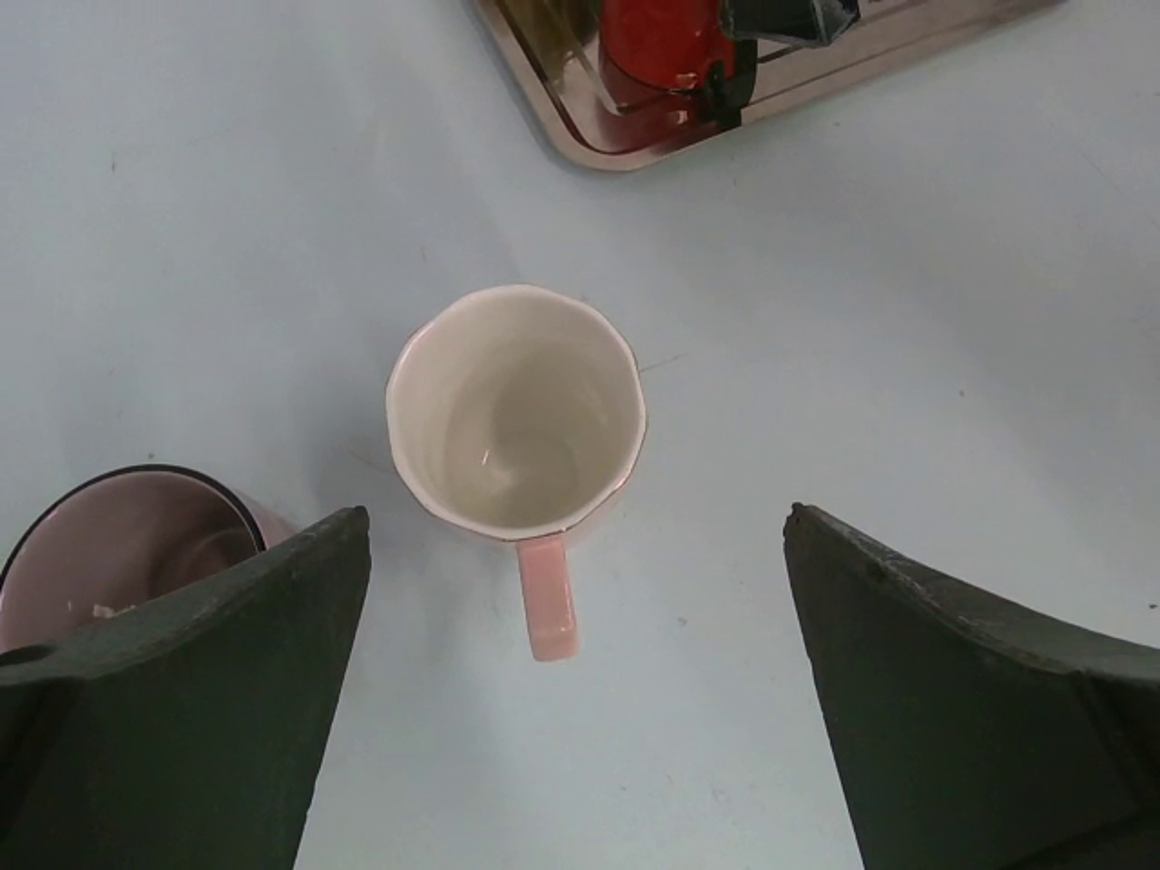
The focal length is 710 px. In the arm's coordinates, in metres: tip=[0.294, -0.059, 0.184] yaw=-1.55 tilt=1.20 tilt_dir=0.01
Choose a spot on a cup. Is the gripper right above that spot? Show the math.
Cup: pixel (513, 394)
Spot straight below the gripper: (579, 604)
Gap right in the image: about -0.026 m
Gap up in the image: about 0.081 m
Image right, in the arm's axes = (cos(yaw), sin(yaw)) = (cos(-1.55), sin(-1.55)) = (0.021, -1.000)
Image up, in the arm's axes = (-sin(yaw), cos(yaw)) = (1.000, 0.021)
Move = gap right * image right + gap up * image up = -0.026 * (0.021, -1.000) + 0.081 * (1.000, 0.021) = (0.080, 0.028) m
New position = tip + move = (0.294, -0.059) + (0.080, 0.028) = (0.374, -0.031) m
Length of the move = sqrt(0.080^2 + 0.028^2) = 0.085 m
Lined up (within 0.02 m)? 0.085 >= 0.02, so no
